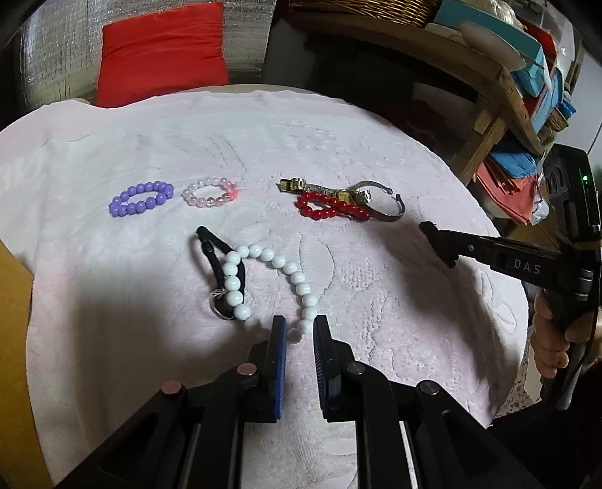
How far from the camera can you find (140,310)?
0.127 metres

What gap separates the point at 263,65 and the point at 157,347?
3.356 ft

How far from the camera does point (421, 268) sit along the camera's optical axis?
207 millimetres

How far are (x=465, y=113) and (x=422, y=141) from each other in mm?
192

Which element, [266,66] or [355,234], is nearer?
[355,234]

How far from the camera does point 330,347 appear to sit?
0.087 m

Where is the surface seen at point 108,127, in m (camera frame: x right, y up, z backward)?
(-0.324, 0.207, -0.279)

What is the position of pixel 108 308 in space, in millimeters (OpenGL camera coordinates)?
(-129, -40, -121)

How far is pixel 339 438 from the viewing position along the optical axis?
4.23 inches

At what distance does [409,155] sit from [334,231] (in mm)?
270

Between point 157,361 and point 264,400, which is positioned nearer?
point 264,400

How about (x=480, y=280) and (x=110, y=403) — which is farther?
(x=480, y=280)

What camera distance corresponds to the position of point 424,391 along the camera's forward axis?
5.9cm

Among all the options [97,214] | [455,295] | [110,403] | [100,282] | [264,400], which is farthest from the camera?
[455,295]

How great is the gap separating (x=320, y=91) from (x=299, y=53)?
0.202m

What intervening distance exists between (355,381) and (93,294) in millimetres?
174

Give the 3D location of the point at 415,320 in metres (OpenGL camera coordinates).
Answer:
(0.091, -0.059, -0.169)

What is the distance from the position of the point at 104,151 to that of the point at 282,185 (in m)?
0.258

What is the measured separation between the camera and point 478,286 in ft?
0.707

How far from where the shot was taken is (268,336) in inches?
5.49

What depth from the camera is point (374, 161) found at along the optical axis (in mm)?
317

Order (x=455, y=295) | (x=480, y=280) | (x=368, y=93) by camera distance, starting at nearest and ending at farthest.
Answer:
(x=455, y=295), (x=480, y=280), (x=368, y=93)

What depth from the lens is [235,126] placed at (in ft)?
0.999
